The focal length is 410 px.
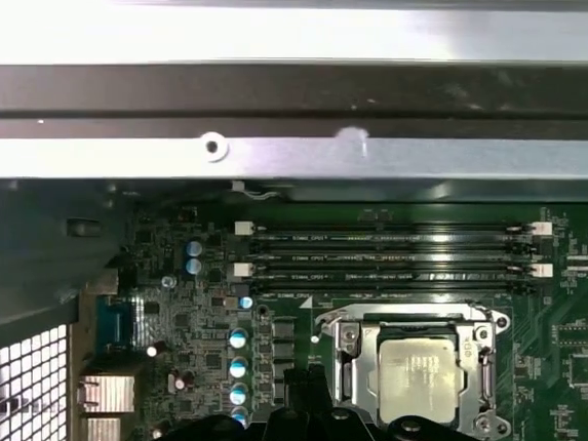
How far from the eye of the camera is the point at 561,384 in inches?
8.53

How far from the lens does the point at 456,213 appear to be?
0.710 ft

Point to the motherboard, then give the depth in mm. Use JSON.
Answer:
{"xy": [211, 315], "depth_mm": 212}

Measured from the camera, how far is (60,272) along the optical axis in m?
0.128

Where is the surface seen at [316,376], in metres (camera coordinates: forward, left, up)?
(0.143, -0.008, -0.056)

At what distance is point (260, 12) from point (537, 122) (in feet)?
0.701

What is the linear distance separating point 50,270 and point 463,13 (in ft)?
0.843

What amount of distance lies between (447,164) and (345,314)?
15.6 centimetres

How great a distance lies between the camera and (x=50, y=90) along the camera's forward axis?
6.5 cm

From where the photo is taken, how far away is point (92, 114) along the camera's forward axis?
0.216 ft

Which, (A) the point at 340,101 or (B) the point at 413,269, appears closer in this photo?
(A) the point at 340,101

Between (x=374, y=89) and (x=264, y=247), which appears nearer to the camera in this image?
(x=374, y=89)

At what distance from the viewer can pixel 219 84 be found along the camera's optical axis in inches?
2.60

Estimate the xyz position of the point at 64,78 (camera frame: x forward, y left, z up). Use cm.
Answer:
(6.5, 3.8, 2.3)

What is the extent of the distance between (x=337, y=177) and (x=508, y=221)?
0.182 metres

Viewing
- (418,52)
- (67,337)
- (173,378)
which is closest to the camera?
(67,337)

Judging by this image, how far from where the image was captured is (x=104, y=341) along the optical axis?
7.87 inches

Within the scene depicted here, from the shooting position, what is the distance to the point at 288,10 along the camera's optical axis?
24.3 centimetres
